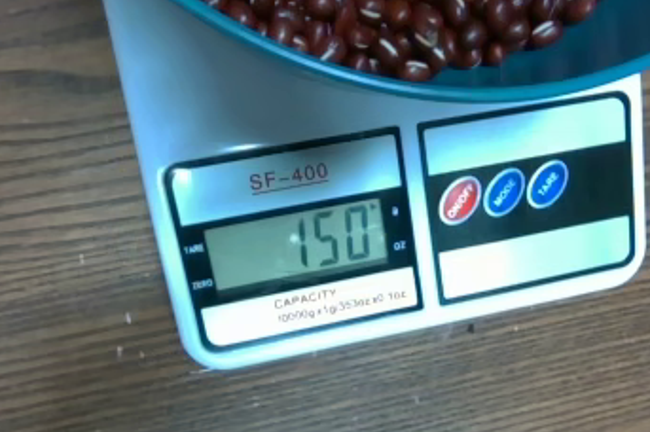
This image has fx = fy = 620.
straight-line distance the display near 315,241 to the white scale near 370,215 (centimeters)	1.8
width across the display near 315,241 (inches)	0.7
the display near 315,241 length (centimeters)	5.2
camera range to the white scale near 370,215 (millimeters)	185
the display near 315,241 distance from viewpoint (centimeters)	18.4
